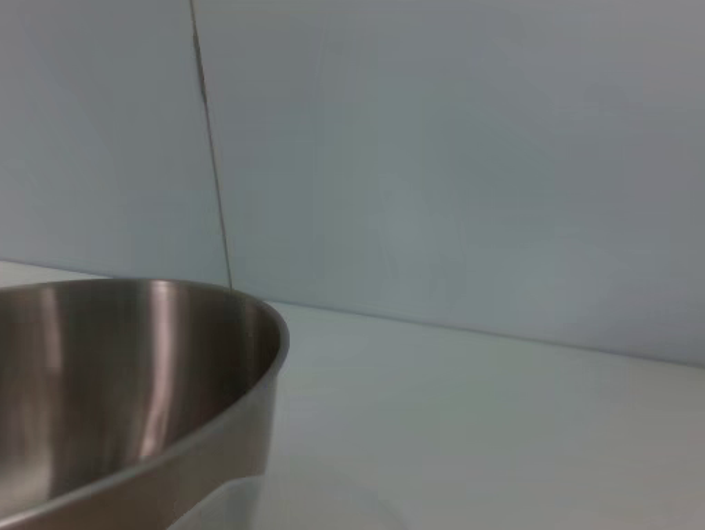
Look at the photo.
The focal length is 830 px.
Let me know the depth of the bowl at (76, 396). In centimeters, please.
Approx. 39.9 cm

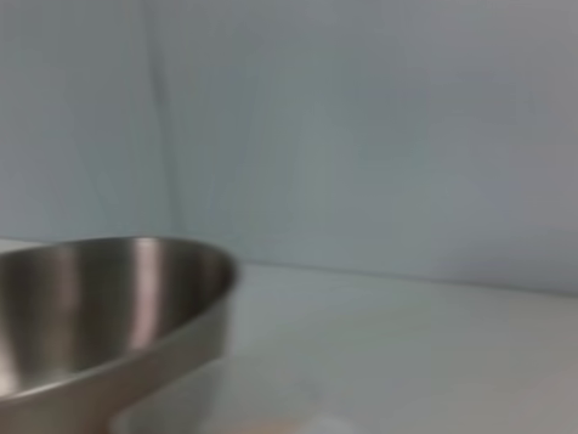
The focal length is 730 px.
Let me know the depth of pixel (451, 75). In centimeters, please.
Approx. 53.2 cm

